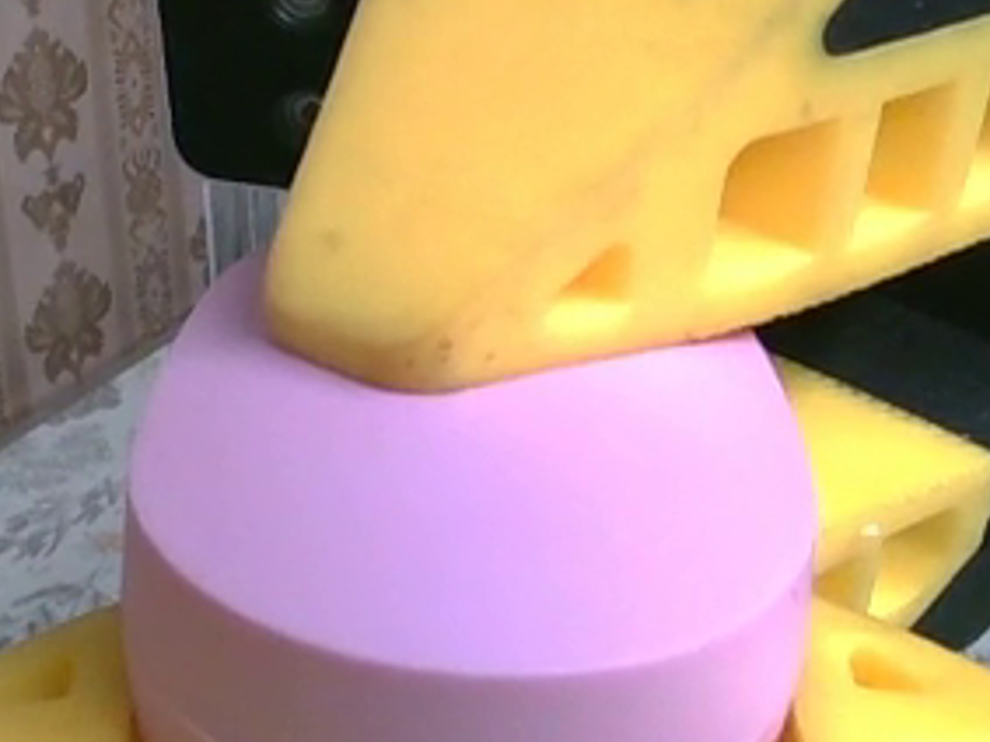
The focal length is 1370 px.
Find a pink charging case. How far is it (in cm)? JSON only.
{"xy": [463, 649], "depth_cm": 6.2}
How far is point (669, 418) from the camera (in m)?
0.078
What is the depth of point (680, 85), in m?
0.078
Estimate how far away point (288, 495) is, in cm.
7.2
